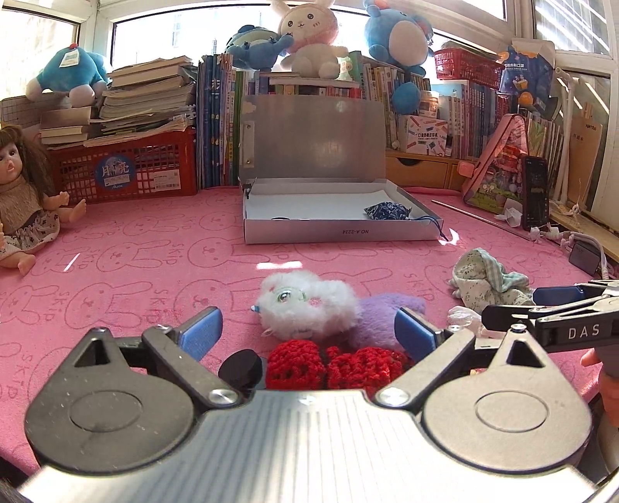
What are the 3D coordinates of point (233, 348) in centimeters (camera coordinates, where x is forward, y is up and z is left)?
(21.9, -8.5, 6.1)

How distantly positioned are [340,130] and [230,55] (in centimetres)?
28.6

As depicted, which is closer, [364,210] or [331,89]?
[364,210]

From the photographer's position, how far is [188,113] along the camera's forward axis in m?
0.47

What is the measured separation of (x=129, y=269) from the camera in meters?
0.30

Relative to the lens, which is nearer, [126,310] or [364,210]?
[126,310]

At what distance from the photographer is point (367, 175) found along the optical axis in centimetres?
60.7

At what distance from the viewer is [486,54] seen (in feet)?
1.93

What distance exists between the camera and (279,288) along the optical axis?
0.23 meters

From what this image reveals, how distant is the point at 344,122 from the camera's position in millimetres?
583

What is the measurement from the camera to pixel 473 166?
1.965 feet

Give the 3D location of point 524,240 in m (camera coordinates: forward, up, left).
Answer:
(0.454, 0.006, -0.422)

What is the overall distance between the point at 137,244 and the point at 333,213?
31.8 centimetres

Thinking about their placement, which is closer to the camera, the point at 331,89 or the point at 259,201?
the point at 259,201

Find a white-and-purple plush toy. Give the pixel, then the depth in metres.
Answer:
(306,302), 0.210 metres

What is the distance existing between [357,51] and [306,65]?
0.406 feet

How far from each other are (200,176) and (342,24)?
0.58 metres

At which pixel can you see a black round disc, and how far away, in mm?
(240,368), 184 mm

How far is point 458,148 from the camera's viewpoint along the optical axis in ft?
2.21
